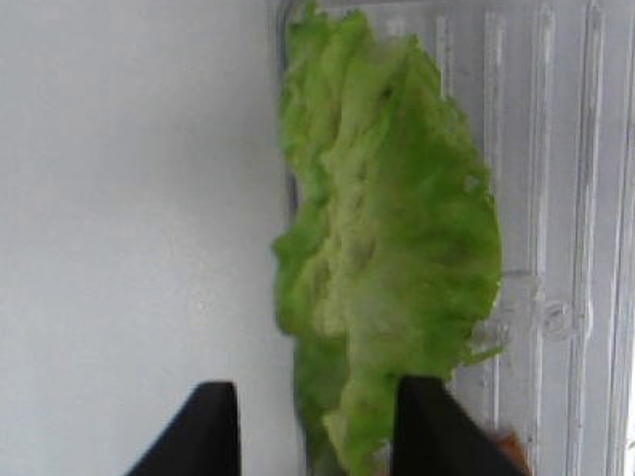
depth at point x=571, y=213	19.3 centimeters.
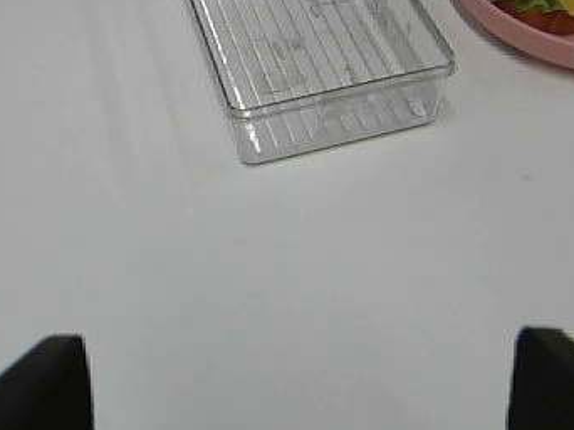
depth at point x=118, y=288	42.7 centimeters.
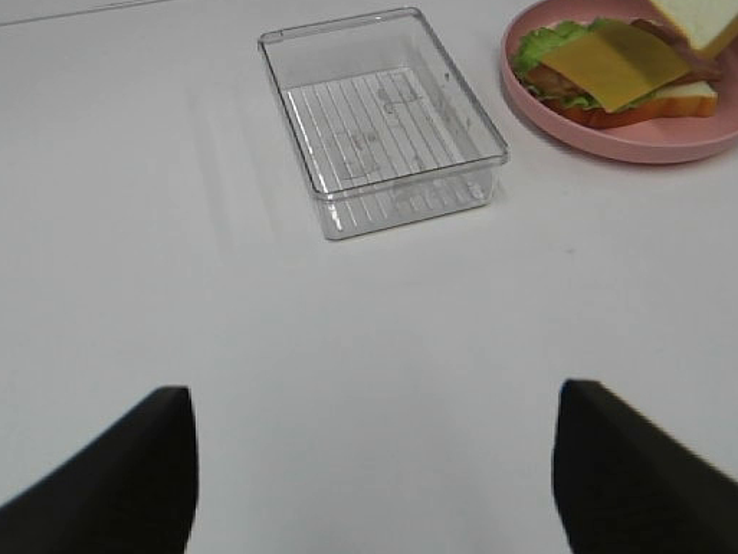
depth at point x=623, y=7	61.6 centimeters.
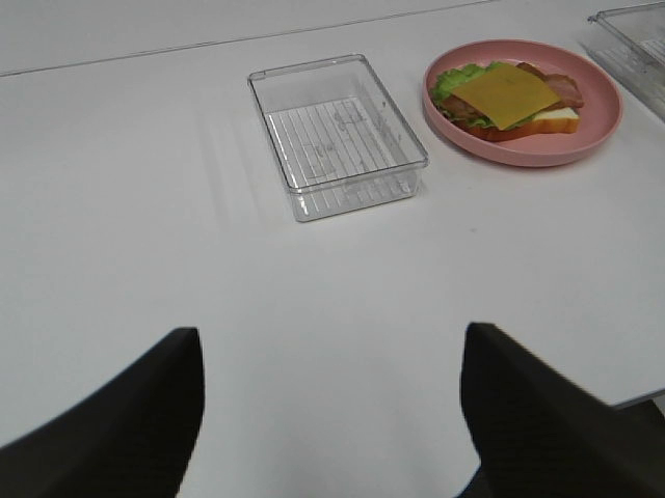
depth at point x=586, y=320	41.0 centimeters.
